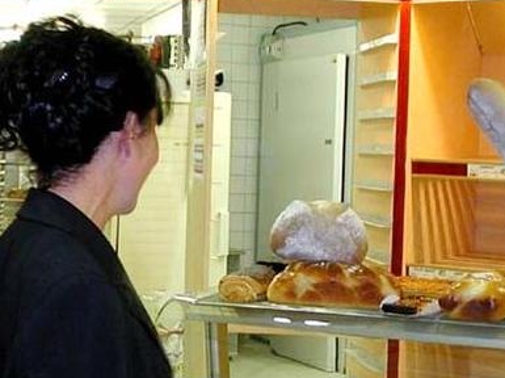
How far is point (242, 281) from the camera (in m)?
1.754
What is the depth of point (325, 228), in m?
1.791
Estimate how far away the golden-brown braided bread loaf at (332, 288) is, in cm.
172.2
